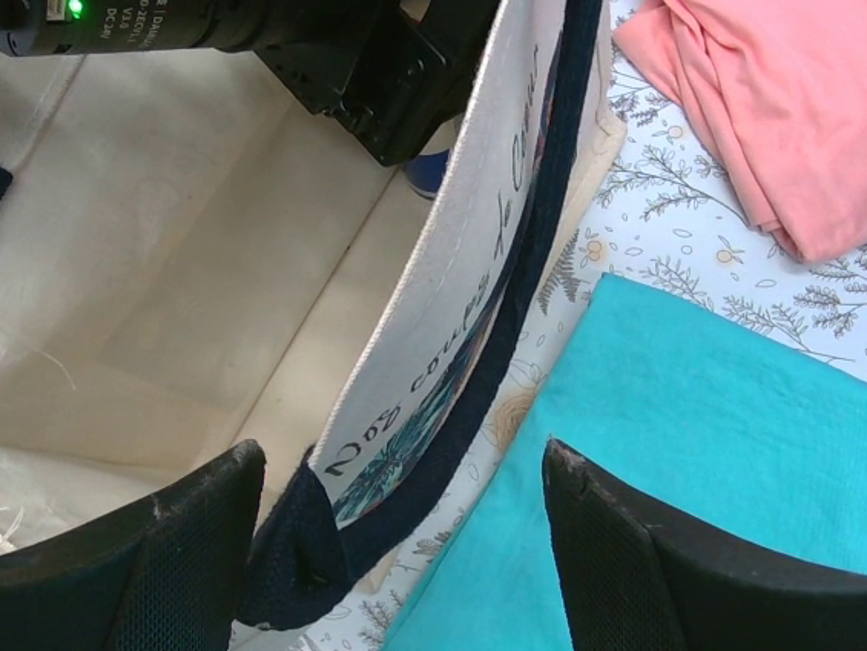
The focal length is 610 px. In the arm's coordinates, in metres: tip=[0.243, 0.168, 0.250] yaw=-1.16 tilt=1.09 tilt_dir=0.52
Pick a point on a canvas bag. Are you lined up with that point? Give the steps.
Canvas bag: at (195, 257)
Where the gripper would land if it went straight down: (478, 482)
Error right in the image ~ -0.129 m
Error up in the image ~ 0.107 m
Image right, in the arm's axes = (cos(yaw), sin(yaw)) = (cos(-1.16), sin(-1.16)) = (0.399, -0.917)
Image up, in the arm's axes = (-sin(yaw), cos(yaw)) = (0.917, 0.399)
Move = error right * image right + error up * image up = -0.129 * (0.399, -0.917) + 0.107 * (0.917, 0.399) = (0.047, 0.161) m
Target = tip + move = (0.243, 0.168) + (0.047, 0.161) = (0.290, 0.329) m
Length of the move = sqrt(0.047**2 + 0.161**2) = 0.168 m
Lined up (within 0.02 m)? 0.168 >= 0.02, so no
